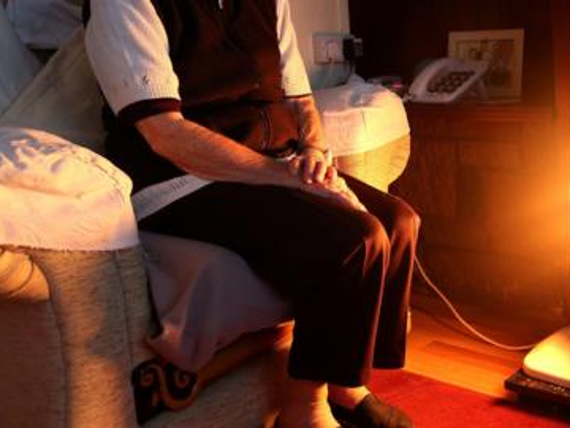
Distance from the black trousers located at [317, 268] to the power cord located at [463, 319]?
~3.4 feet
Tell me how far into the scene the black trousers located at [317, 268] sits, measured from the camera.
~8.2 feet
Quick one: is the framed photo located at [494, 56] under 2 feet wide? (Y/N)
Y
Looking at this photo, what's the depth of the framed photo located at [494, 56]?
~12.0 feet
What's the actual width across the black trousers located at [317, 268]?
~1.3 feet
